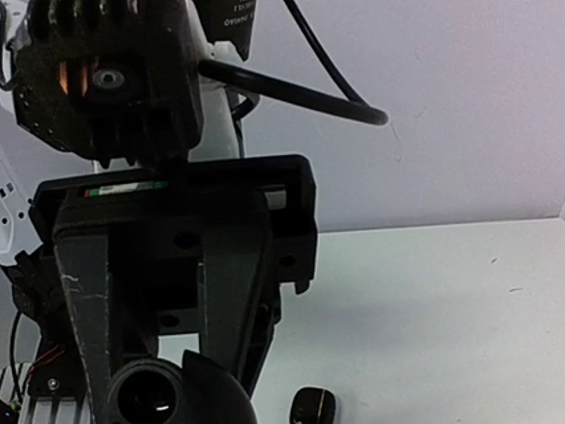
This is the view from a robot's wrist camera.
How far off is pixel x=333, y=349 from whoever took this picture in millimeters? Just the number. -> 509
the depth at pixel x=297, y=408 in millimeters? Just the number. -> 428
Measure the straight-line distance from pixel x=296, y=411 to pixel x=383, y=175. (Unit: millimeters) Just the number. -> 368
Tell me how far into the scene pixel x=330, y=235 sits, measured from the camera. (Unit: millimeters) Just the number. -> 678
